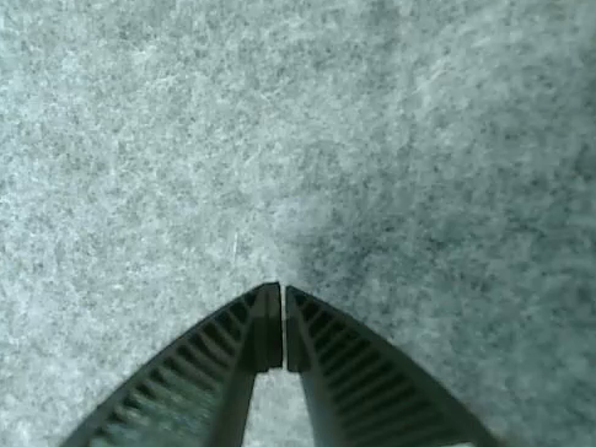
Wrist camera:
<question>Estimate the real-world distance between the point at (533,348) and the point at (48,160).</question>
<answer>13.0 centimetres</answer>
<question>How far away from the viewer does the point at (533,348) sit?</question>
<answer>11.2 centimetres</answer>
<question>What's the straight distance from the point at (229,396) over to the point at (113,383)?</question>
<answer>7.2 centimetres</answer>
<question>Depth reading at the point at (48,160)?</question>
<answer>15.3 centimetres</answer>
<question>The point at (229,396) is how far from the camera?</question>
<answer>9.6 centimetres</answer>
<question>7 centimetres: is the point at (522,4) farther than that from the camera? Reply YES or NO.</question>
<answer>YES</answer>
